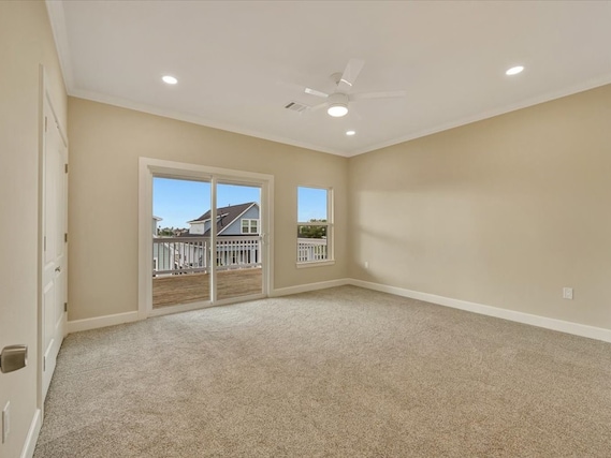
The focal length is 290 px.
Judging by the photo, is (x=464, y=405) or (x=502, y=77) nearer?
(x=464, y=405)

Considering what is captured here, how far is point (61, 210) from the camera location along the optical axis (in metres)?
2.82

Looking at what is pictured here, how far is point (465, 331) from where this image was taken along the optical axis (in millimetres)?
3332

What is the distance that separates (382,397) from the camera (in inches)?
81.2

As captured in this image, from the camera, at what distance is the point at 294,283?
5.16m

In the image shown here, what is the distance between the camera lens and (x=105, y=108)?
3377 mm

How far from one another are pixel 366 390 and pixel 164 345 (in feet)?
6.45

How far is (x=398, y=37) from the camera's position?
2.42 meters

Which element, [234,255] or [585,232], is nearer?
[585,232]

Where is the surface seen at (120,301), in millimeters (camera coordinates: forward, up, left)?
(3472, -876, 2221)

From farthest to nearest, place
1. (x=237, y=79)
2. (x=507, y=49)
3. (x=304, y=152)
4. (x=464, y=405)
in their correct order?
(x=304, y=152) > (x=237, y=79) > (x=507, y=49) > (x=464, y=405)

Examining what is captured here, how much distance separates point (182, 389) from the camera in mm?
2114

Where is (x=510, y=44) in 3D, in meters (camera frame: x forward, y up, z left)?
(2.52, 1.55, -1.72)

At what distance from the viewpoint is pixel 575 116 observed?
3289mm

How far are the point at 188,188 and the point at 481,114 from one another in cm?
414

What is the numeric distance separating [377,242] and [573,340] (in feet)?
9.43

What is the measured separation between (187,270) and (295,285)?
5.97 feet

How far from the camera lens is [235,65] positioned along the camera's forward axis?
2800 mm

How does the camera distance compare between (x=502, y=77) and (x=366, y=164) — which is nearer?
(x=502, y=77)

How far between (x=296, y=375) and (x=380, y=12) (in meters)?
2.82

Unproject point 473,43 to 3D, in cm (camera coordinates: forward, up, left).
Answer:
(251, 156, -140)

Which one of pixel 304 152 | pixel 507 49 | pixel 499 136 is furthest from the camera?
pixel 304 152

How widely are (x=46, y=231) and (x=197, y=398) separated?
1.58m
